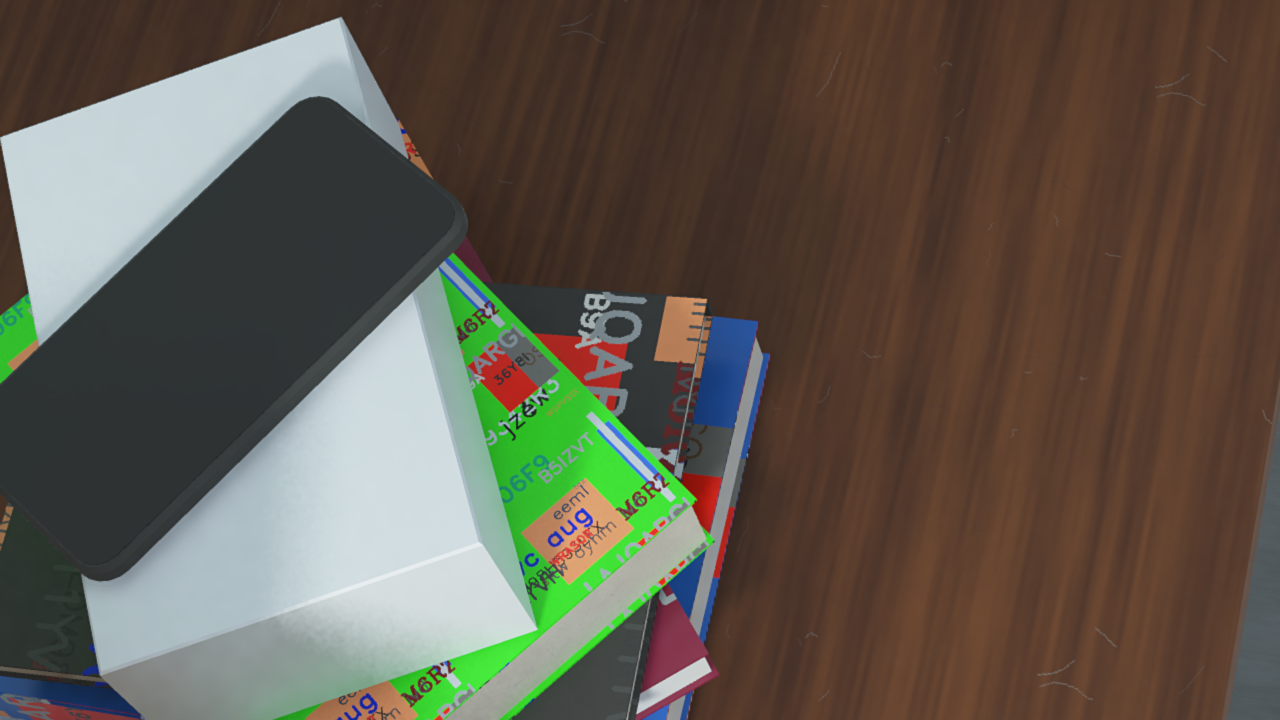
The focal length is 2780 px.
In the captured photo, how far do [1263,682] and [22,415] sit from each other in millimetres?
952

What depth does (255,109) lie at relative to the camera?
0.810 m

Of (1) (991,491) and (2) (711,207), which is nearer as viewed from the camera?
(1) (991,491)

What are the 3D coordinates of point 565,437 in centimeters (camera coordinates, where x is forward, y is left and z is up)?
(81.2, 2.2, -2.3)

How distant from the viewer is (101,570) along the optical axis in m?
0.743

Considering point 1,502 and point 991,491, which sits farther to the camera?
point 1,502

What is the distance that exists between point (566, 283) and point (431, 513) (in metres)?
0.212

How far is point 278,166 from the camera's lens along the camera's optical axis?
789 millimetres

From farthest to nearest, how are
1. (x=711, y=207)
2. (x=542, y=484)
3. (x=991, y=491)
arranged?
(x=711, y=207), (x=991, y=491), (x=542, y=484)

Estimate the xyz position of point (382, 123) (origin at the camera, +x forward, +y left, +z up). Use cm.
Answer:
(83.1, 7.7, 7.1)

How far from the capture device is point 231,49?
101.1cm

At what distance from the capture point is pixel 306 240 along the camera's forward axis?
2.545 feet

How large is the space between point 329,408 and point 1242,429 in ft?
0.957

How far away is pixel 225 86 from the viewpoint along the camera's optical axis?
816 millimetres

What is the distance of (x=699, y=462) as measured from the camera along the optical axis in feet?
2.845

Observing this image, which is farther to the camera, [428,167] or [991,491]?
[428,167]

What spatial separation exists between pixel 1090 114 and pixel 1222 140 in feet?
0.146

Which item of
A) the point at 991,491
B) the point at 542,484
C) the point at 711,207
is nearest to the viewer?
the point at 542,484

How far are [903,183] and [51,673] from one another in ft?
1.048

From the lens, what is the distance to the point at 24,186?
0.814 metres

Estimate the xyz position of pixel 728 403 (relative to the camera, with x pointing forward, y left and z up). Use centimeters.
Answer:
(87.4, -2.8, -1.4)

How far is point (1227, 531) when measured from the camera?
0.850 meters

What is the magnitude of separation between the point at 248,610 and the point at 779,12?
33.6 cm
